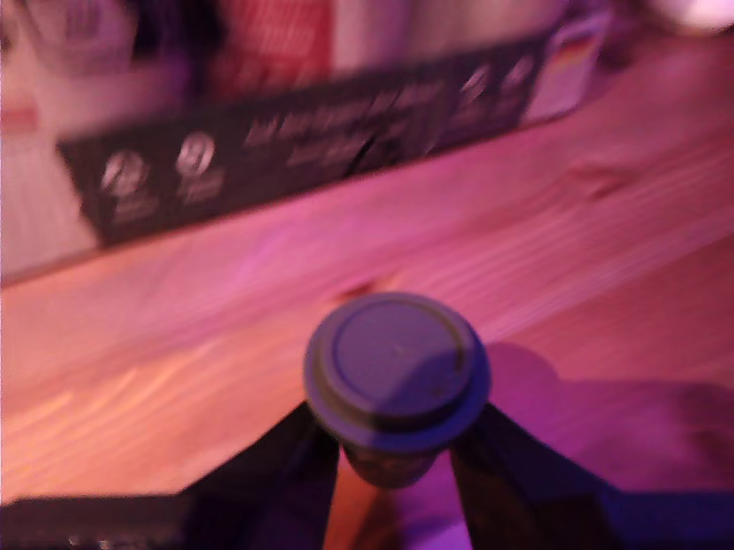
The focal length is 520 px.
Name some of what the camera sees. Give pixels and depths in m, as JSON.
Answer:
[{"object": "brown wooden plank worktop", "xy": [595, 229], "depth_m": 0.239}, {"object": "small dark round-lidded coffee capsule", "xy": [395, 368], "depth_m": 0.093}]

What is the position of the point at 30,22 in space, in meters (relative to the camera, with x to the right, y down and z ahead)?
(-0.092, -0.069, 0.142)

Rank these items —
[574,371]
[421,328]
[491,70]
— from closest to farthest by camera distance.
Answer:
[421,328], [574,371], [491,70]

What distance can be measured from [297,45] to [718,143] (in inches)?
9.70

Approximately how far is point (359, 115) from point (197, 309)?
0.105m

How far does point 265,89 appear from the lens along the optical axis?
194 mm

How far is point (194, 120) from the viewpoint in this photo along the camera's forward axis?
0.612 ft

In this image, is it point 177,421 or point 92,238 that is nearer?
point 177,421

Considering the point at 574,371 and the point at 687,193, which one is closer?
the point at 574,371

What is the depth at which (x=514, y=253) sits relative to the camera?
0.226 m

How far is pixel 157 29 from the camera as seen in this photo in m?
0.163

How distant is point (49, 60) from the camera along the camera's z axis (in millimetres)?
152

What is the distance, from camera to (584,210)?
0.248 metres

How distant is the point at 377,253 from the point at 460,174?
0.071m

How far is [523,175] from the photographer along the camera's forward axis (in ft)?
0.858

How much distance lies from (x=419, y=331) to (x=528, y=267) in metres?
0.135

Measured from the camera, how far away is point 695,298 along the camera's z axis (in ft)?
0.709

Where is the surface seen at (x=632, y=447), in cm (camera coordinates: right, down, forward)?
(8.7, 5.6, 17.1)
